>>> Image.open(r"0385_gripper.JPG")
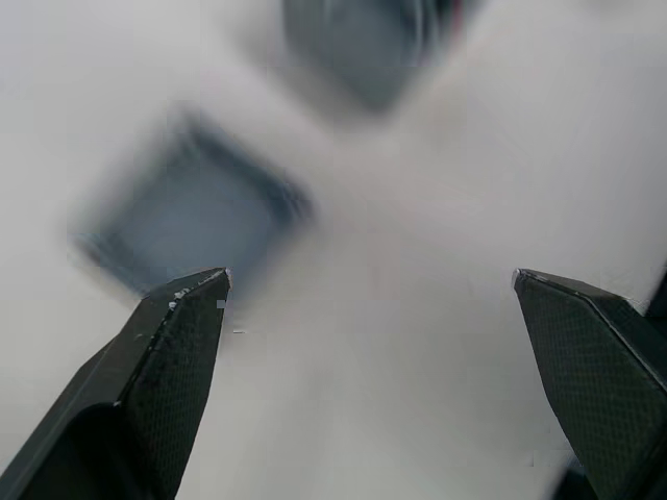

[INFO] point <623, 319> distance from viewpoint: 6.8 cm
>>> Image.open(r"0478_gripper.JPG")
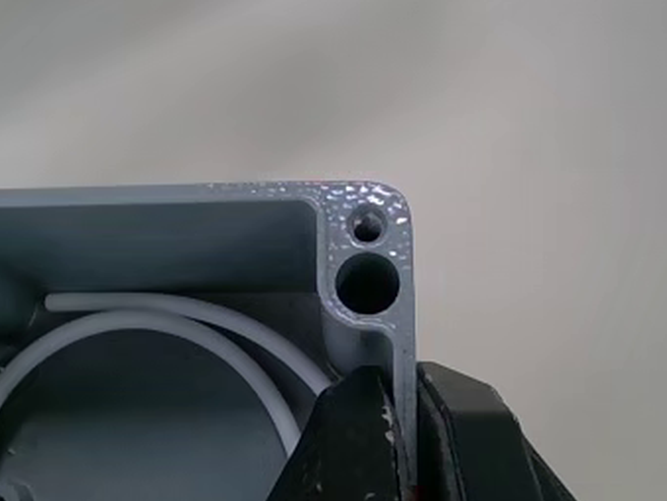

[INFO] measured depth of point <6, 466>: 11.3 cm
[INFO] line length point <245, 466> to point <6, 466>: 3.6 cm
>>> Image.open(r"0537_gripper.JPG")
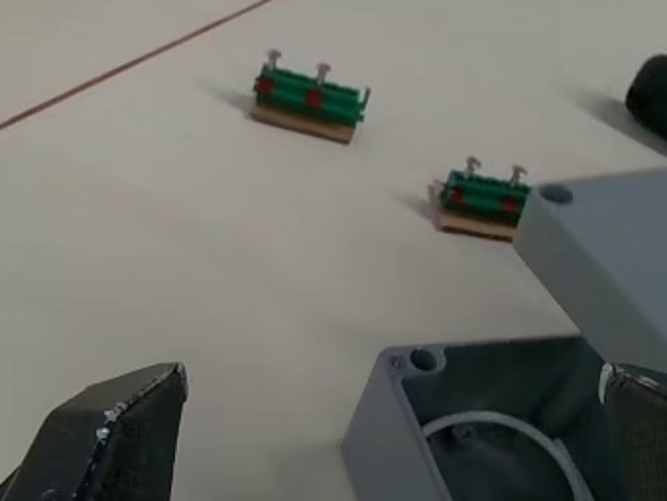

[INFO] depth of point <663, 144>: 42.1 cm
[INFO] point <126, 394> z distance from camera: 8.0 cm
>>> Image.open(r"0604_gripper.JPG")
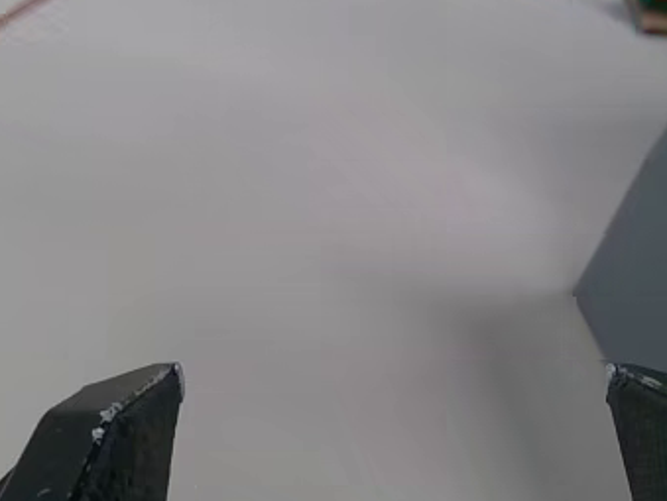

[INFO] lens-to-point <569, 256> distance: 18.8 cm
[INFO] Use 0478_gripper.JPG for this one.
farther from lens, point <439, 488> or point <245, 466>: Point <245, 466>
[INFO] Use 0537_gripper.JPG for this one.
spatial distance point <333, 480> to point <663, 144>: 29.8 cm
